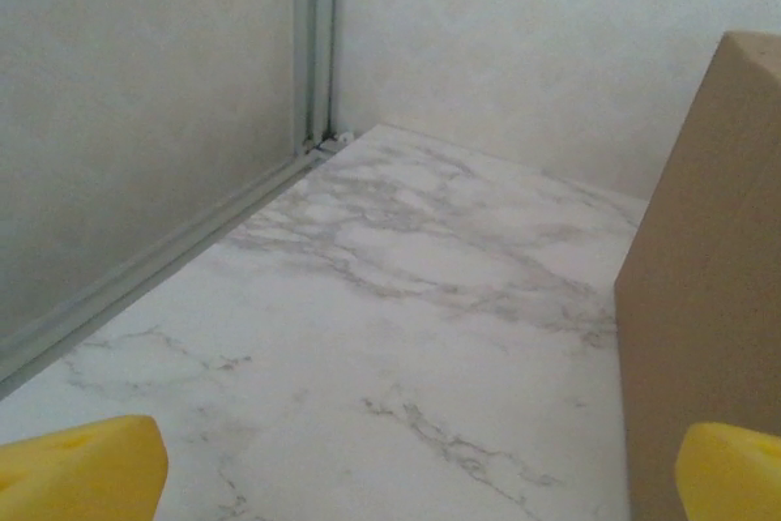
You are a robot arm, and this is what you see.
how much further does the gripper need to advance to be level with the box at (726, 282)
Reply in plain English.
92 mm forward.
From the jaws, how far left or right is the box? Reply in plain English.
Should be 108 mm right.
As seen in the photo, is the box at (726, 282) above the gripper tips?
Yes.
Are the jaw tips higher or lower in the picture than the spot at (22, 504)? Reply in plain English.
The jaw tips are higher in the picture.
